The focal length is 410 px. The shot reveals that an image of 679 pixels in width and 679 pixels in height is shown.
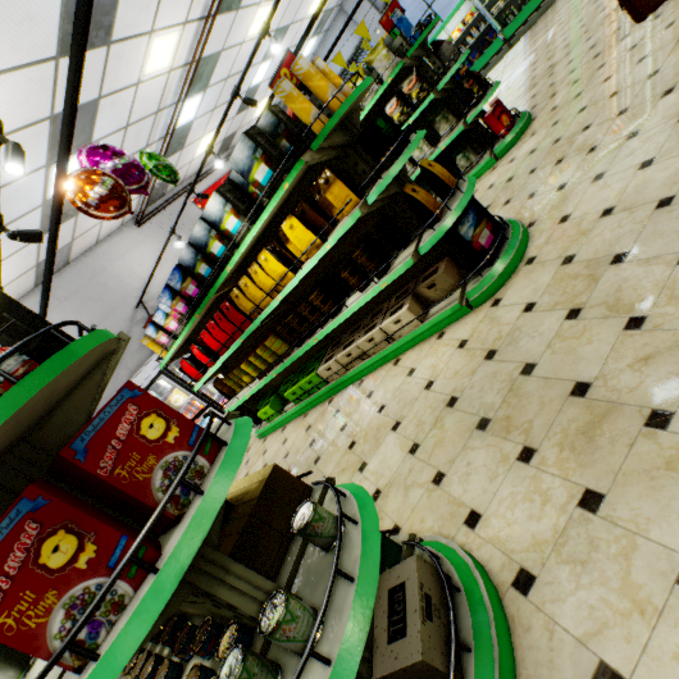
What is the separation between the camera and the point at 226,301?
484 centimetres

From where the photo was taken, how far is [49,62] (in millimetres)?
4961

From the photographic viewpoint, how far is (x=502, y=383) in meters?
2.64

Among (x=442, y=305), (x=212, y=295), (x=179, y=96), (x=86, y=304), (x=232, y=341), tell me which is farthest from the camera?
(x=86, y=304)

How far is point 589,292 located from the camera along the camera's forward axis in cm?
253

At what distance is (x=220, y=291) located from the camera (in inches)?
186

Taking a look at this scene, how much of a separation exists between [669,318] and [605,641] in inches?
57.1

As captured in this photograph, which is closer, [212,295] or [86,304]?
[212,295]

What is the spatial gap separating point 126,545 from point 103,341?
642 millimetres

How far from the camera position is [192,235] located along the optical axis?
421 centimetres

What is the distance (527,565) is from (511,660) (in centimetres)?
36

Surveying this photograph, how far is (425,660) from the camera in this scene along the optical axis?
4.71 feet

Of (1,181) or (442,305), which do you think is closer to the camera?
(442,305)

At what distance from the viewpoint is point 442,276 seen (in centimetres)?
380

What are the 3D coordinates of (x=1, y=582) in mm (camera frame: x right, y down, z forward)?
(-845, 610, 1040)

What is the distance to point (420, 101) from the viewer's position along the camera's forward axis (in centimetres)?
584

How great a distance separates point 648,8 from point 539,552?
6293 mm

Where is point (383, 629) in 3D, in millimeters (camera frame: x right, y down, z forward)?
(182, 1181, 1648)

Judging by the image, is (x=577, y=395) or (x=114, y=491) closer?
(x=114, y=491)

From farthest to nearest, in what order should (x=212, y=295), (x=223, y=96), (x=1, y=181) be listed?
(x=223, y=96) → (x=1, y=181) → (x=212, y=295)

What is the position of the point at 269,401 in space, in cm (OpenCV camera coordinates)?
(-104, 94, 617)

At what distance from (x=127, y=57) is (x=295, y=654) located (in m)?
7.63

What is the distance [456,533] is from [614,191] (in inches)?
107
